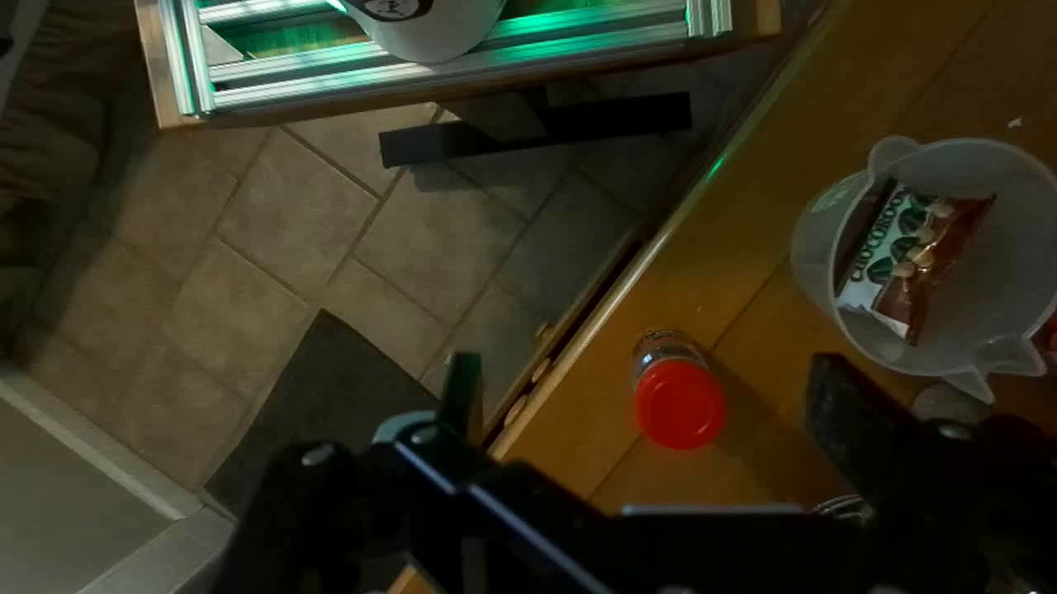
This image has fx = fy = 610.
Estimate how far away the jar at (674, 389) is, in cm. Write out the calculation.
Real span ≈ 4.8 cm
Edges: (636, 392), (718, 386)
Span in pixels = √((718 − 636)² + (392 − 386)²) = 82 px
Depth = focal length × real span ÷ span in pixels = 610 × 4.8 ÷ 82 = 35.7 cm
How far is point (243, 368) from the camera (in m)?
1.489
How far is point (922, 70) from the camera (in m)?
0.423
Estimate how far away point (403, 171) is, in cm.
134.4
